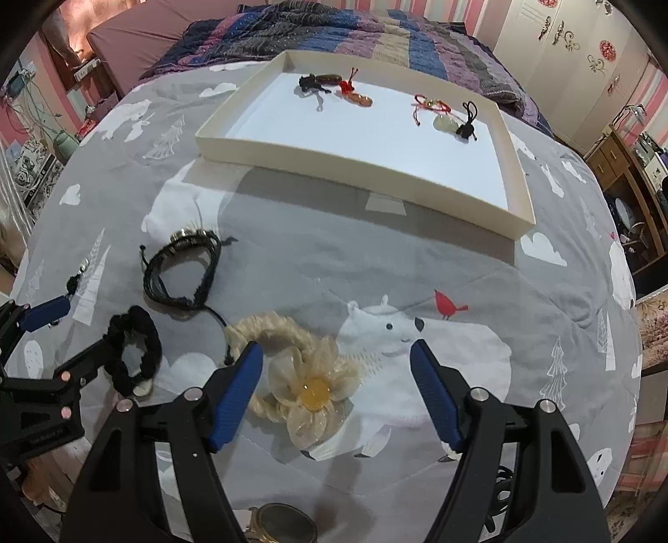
How far does the camera sit from the surface at [142, 286] (centimeters)?
17.1 cm
How much distance separates the camera from the surface at [127, 165] (centimeters)?
21.9 cm
The surface at [297, 399] and the surface at [329, 138]: which is further from the camera?
the surface at [329, 138]
Distance from camera: which is greater, the surface at [134, 281] or the surface at [537, 195]?
the surface at [537, 195]
